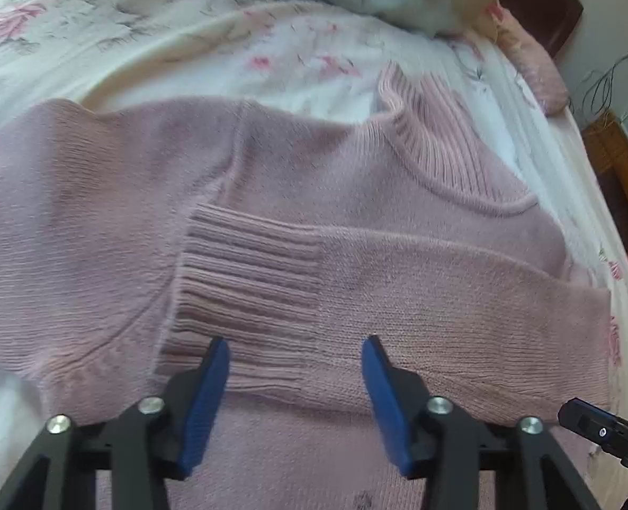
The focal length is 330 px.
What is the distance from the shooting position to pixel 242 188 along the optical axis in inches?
6.95

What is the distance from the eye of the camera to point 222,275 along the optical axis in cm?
15.1

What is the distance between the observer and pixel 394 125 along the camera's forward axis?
203mm

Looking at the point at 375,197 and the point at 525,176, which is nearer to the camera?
the point at 375,197

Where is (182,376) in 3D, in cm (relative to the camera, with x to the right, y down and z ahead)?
(-3.9, 3.7, 8.8)

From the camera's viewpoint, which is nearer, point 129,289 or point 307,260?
point 129,289

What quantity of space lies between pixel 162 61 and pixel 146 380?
214mm

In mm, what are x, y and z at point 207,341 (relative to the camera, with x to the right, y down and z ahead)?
(-46, 38, 133)

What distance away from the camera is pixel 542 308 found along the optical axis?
0.760ft

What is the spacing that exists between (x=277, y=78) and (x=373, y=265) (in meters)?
0.17

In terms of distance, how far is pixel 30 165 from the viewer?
0.391 feet

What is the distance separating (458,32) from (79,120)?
614 mm

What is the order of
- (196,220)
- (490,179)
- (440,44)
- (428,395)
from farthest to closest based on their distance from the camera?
(440,44)
(490,179)
(196,220)
(428,395)

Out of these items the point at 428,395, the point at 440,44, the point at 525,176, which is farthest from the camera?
the point at 440,44

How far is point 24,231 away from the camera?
0.11 meters

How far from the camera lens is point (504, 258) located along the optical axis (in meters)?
0.22

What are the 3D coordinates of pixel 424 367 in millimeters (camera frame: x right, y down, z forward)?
(64, 64, 171)

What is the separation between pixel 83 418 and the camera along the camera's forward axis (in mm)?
99

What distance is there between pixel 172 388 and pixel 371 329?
114 mm

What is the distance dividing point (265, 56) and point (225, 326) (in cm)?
22.5

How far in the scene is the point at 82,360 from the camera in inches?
4.33
